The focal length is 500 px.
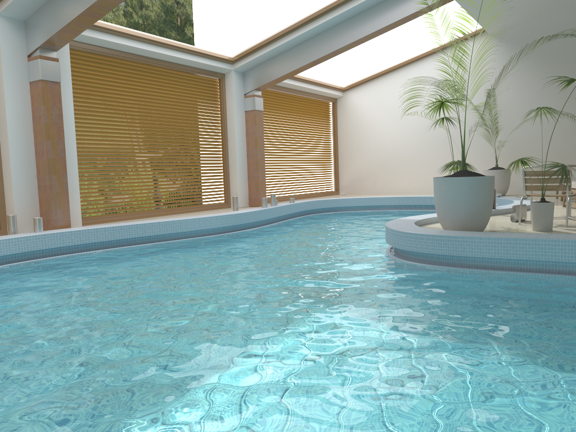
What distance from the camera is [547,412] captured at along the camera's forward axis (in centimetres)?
205

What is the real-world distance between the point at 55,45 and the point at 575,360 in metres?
7.31

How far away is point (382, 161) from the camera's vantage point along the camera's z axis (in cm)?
1494

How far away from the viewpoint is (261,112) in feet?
37.5

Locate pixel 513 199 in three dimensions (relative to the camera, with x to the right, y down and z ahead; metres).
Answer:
(4.42, -0.32, 9.75)

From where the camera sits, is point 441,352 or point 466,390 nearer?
point 466,390

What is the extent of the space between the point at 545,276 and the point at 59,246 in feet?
19.2

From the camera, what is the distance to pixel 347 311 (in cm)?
361

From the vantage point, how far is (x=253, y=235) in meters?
8.22

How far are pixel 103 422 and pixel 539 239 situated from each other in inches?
157

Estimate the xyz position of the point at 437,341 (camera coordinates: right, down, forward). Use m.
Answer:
(0.87, 0.74, 2.92)

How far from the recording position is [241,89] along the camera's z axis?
11257 mm

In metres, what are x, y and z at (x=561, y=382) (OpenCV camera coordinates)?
(1.27, 0.77, 2.32)

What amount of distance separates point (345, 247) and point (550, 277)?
266 centimetres

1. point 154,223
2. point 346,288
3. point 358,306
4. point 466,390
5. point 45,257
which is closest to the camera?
point 466,390

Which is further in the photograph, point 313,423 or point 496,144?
point 496,144

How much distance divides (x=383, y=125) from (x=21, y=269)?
11.3 meters

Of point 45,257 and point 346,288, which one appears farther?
point 45,257

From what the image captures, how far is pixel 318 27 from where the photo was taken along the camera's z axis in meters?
9.86

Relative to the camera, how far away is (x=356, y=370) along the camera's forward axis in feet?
8.33

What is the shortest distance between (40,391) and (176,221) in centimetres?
558

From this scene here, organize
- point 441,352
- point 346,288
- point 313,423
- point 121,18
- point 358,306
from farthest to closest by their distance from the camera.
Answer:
1. point 121,18
2. point 346,288
3. point 358,306
4. point 441,352
5. point 313,423

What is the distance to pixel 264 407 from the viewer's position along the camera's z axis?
218 centimetres
